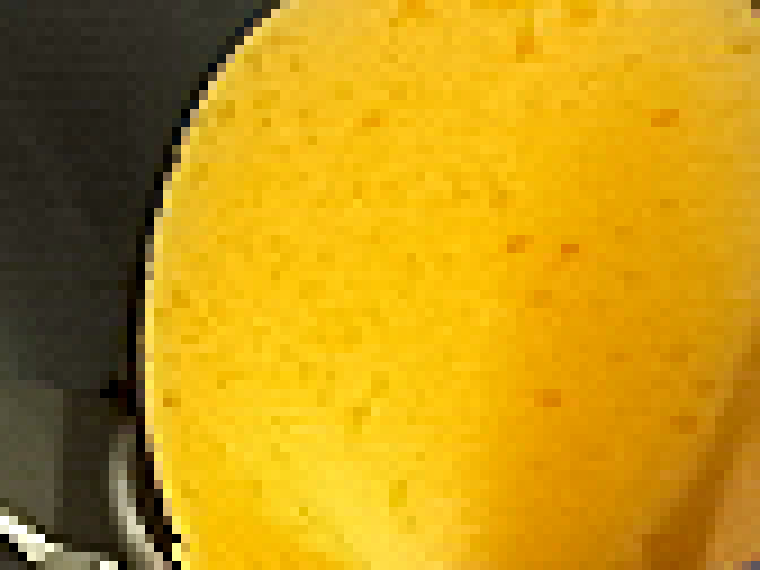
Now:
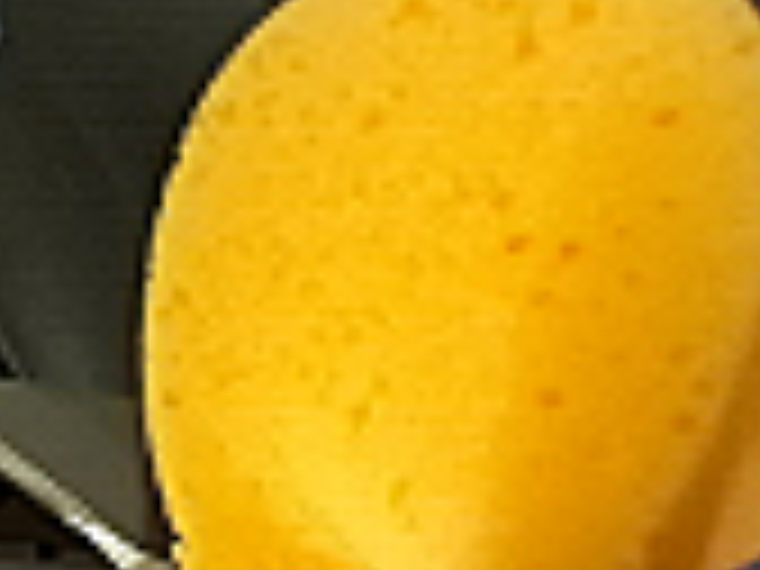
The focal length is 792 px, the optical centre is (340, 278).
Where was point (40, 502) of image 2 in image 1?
out of view
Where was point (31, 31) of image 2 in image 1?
out of view
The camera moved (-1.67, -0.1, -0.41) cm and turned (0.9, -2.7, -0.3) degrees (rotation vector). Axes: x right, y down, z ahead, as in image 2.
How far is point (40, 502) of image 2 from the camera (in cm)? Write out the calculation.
In image 1: out of view, so can't triangulate
Depth ~ 30.3 cm
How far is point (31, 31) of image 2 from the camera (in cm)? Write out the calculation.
In image 1: out of view, so can't triangulate
Depth ~ 40.8 cm
